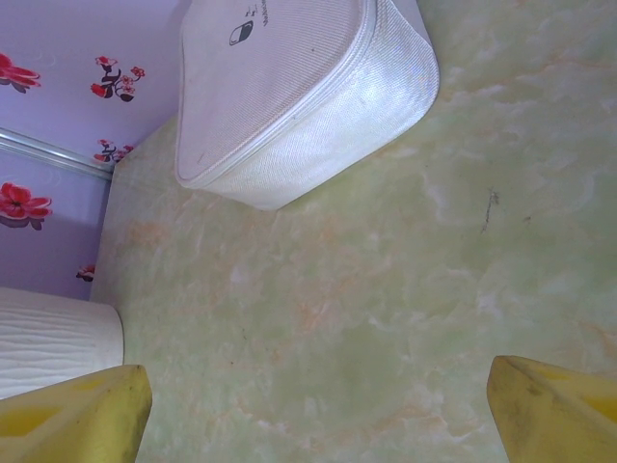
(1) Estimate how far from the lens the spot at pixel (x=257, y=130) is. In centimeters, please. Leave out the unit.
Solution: 27.2
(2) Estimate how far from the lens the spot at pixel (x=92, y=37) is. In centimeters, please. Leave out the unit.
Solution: 51.1
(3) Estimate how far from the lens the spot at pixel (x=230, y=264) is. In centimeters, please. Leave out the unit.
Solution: 41.5
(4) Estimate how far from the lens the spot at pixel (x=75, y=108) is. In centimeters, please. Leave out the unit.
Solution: 65.6
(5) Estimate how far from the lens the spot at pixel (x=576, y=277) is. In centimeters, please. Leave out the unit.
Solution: 19.5
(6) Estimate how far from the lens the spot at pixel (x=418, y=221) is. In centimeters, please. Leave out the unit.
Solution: 26.7
